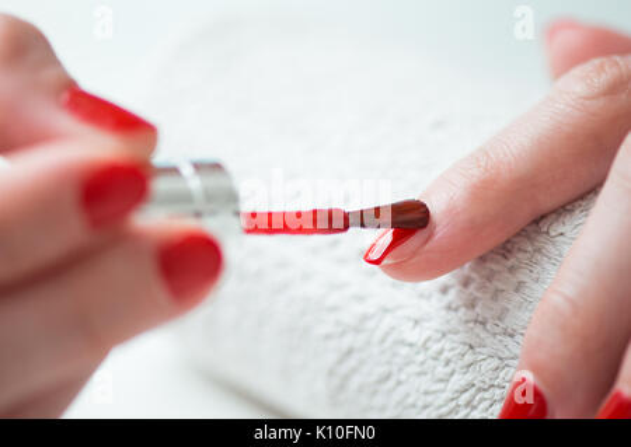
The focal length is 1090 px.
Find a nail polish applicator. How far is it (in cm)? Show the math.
Pixel: (225, 209)
Edges: (152, 189), (424, 226)
Size in the image = sqrt((424 - 152)^2 + (226 - 189)^2) = 275 px
Actual size: about 4.4 cm
Distance from the camera = focal length * actual size / size in the image = 1090 * 4.4 / 275 = 17.4 cm
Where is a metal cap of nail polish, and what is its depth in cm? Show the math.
Pixel: (195, 195)
Edges: (152, 177), (237, 213)
Size in the image = sqrt((237 - 152)^2 + (213 - 177)^2) = 92 px
Actual size: about 1.5 cm
Distance from the camera = focal length * actual size / size in the image = 1090 * 1.5 / 92 = 17.8 cm
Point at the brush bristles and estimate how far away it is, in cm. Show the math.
Pixel: (391, 216)
Edges: (349, 219), (428, 213)
Size in the image = sqrt((428 - 349)^2 + (219 - 213)^2) = 79 px
Actual size: about 1.6 cm
Distance from the camera = focal length * actual size / size in the image = 1090 * 1.6 / 79 = 22.1 cm
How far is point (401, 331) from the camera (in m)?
0.267
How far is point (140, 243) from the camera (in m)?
0.167
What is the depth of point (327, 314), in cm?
28.8
